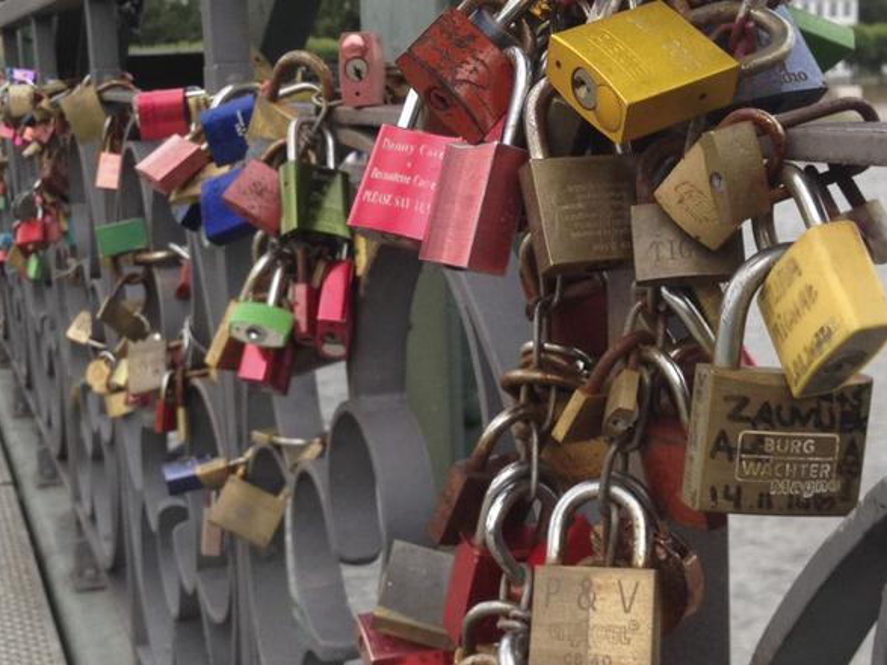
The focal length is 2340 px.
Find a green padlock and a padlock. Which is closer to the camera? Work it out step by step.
Green padlock: pixel (313, 192), depth: about 109.1 cm
Padlock: pixel (771, 426), depth: about 68.0 cm
Compare the depths: 68.0 < 109.1
Answer: padlock
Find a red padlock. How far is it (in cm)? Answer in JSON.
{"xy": [481, 192], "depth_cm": 81.3}
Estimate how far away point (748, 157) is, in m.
0.685
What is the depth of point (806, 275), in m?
0.626
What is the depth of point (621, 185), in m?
0.773
